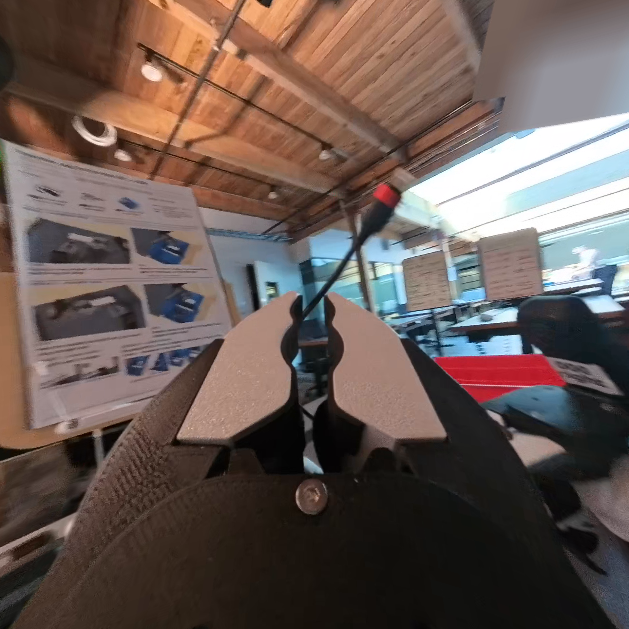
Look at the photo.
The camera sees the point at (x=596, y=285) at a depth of 85.0 inches.
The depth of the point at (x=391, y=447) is 2.4 inches.
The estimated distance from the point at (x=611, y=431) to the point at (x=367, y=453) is 8.1 inches.
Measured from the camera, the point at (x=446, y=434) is 2.5 inches away.
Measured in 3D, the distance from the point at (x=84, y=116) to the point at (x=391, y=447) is 141.1 inches.
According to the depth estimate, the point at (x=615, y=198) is 166.1 inches from the camera.
